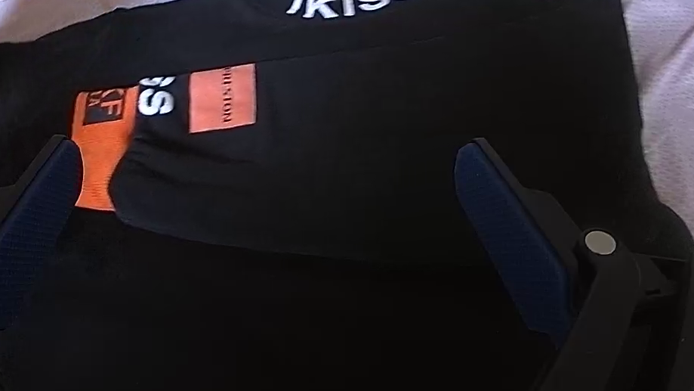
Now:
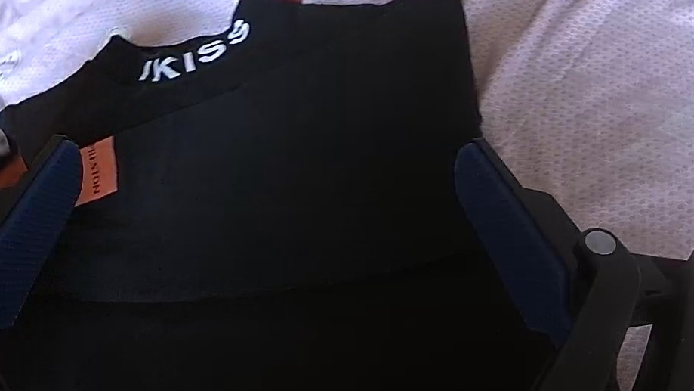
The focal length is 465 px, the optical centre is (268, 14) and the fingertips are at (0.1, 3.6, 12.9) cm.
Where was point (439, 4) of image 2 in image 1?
[605, 11]
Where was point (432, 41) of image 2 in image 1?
[597, 43]
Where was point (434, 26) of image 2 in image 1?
[600, 30]
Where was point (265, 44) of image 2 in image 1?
[433, 7]
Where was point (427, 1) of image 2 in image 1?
[594, 4]
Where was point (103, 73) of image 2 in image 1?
out of view
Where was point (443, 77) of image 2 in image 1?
[603, 79]
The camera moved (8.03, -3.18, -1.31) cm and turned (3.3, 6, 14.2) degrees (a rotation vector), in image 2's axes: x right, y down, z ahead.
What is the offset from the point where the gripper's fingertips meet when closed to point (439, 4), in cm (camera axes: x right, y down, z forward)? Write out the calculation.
In image 1: (605, 11)
Lens distortion: too large to triangulate
Depth by eye ≈ 27.8 cm
Right of the camera ≈ 10.7 cm
Down from the camera ≈ -0.6 cm
Offset = (right, down, depth) - fingertips = (10.7, -0.6, 27.8) - (0.1, 3.6, 12.9) = (10.6, -4.2, 14.9) cm
Between the fingers? no
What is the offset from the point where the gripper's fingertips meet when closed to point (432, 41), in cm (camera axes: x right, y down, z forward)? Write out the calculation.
In image 1: (597, 43)
Lens distortion: too large to triangulate
Depth by eye ≈ 26.0 cm
Right of the camera ≈ 9.6 cm
Down from the camera ≈ 1.6 cm
Offset = (right, down, depth) - fingertips = (9.6, 1.6, 26.0) - (0.1, 3.6, 12.9) = (9.5, -2.0, 13.1) cm
Between the fingers? no
